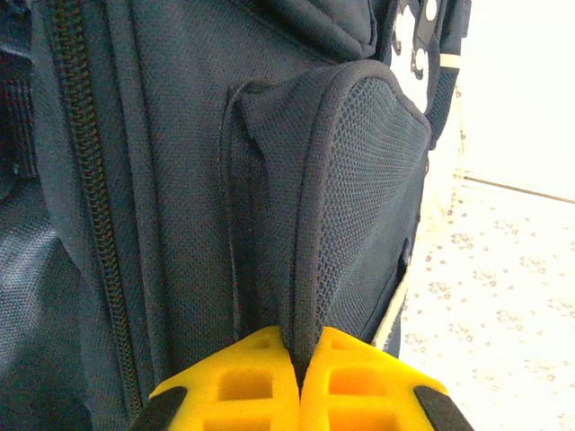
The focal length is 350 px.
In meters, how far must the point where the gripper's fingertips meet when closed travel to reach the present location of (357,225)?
0.036

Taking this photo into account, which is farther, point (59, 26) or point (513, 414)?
point (513, 414)

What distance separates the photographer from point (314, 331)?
0.074 m

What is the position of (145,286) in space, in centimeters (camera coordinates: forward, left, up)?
(8.8, 3.7, -1.8)

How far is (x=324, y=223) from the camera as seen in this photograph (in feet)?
0.247

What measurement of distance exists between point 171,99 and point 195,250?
36 mm

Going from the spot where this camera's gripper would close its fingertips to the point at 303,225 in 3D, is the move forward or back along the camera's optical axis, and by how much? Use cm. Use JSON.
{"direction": "back", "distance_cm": 2.2}

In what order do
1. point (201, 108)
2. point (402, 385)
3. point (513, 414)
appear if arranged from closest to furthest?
1. point (402, 385)
2. point (201, 108)
3. point (513, 414)

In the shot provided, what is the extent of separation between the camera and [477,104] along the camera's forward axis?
0.574m

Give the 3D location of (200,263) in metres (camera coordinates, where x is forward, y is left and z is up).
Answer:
(0.089, 0.023, -0.012)

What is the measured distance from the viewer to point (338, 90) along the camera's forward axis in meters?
0.074

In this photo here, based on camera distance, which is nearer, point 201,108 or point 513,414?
point 201,108

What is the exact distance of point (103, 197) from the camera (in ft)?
0.268

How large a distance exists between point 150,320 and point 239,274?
0.026m

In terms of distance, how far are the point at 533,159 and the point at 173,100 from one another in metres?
0.715

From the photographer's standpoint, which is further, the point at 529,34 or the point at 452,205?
the point at 452,205

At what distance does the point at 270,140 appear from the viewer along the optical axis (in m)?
0.080

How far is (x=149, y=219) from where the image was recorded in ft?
0.276

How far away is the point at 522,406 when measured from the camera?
564 millimetres

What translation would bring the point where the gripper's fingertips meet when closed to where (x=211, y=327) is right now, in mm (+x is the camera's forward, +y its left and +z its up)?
(1, 23, 5)

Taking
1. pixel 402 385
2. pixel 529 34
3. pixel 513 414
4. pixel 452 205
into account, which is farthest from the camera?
pixel 452 205

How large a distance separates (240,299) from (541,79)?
562 millimetres

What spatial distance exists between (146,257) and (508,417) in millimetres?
691

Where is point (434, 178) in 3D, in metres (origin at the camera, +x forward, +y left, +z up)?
(0.570, -0.231, 0.061)

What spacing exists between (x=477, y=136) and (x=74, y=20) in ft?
2.290

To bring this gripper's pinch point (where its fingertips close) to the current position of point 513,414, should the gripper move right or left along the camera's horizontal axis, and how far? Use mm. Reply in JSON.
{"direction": "right", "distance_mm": 357}

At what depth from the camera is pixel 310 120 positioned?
0.073 meters
